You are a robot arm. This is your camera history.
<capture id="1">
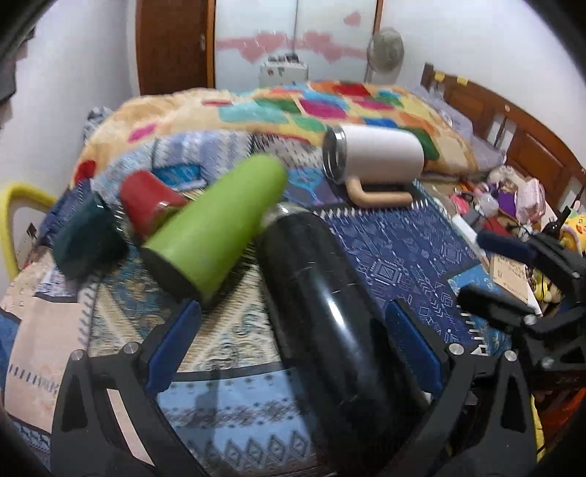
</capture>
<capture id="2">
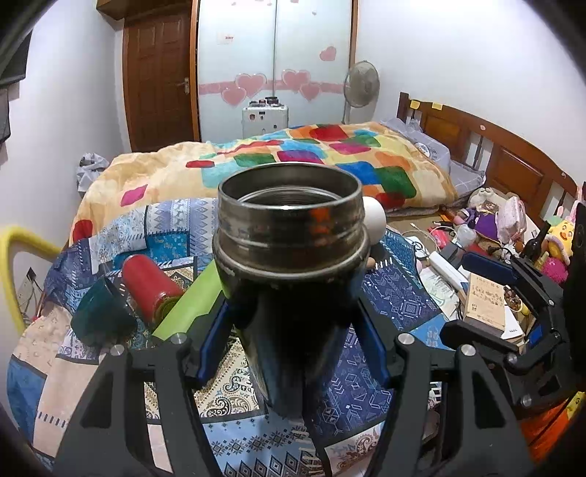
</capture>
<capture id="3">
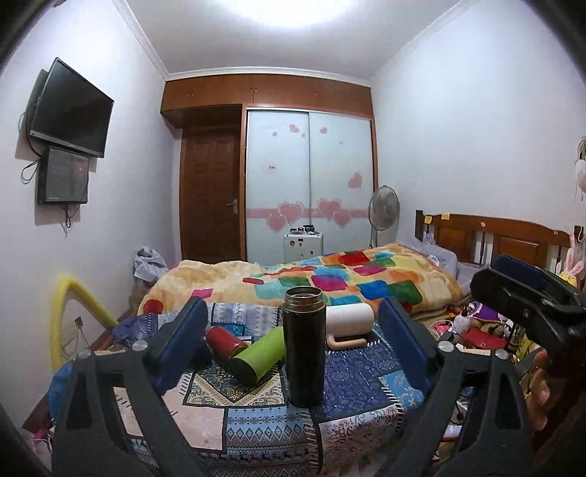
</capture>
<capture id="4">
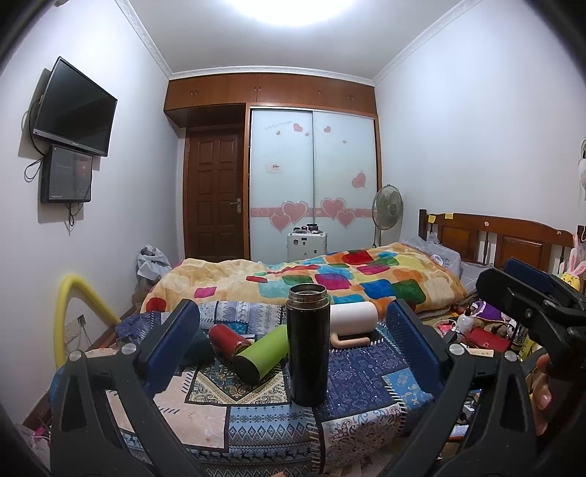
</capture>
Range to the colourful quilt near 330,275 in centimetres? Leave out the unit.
108.2
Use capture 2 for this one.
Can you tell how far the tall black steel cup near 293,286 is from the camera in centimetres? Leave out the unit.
6.6
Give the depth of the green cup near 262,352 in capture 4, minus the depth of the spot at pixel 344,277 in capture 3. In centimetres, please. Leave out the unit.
-72.6
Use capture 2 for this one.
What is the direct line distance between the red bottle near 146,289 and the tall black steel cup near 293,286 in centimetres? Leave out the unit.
23.8
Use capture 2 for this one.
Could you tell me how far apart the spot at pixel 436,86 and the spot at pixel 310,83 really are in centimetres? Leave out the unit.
120.4
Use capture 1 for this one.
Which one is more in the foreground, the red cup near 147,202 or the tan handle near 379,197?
red cup
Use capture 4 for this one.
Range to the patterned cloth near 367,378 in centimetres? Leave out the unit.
35.7
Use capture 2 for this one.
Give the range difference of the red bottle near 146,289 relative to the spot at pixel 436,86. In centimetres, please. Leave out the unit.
-79.7
